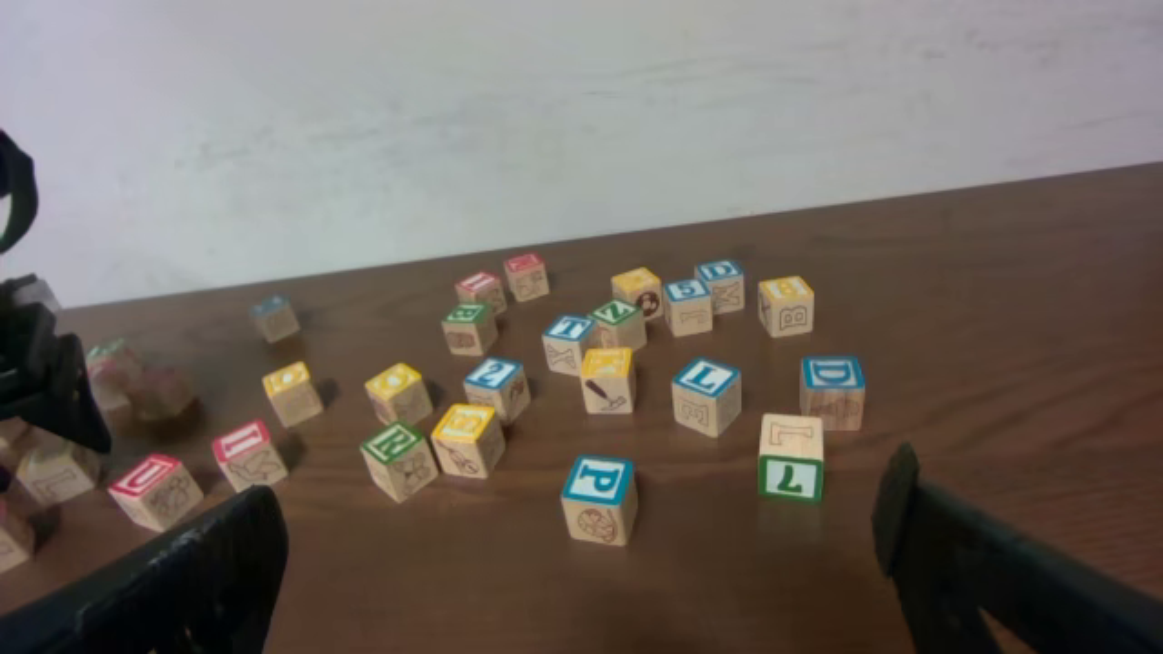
### In pixel coordinates with the origin at the top-left and y increasing downward, which has the larger y value: the green block at (789, 475) or the yellow-topped cube at (607, 366)?
The green block

### In a horizontally mirrored copy of this shot, the green block at (789, 475) sits on which side of the yellow-topped cube at (607, 366), left or right?
Left

### Measuring x from the photo's centre, increasing to the left, is the green-faced cube at (397, 453)'s horizontal error positive or negative?
Positive

### Which way in the image should the yellow-topped cube at (607, 366) be dragged so it ends up nearer the green block at (789, 475), right or left?
Right

### For a person standing where the camera is and facing the same way, which hand, left or right, is farther from the green-faced cube at (397, 453)?
Right

